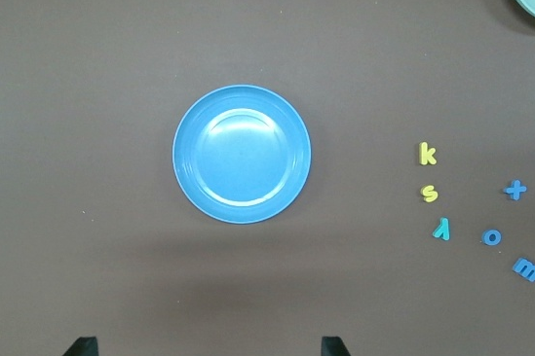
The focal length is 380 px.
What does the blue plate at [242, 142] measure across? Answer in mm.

196mm

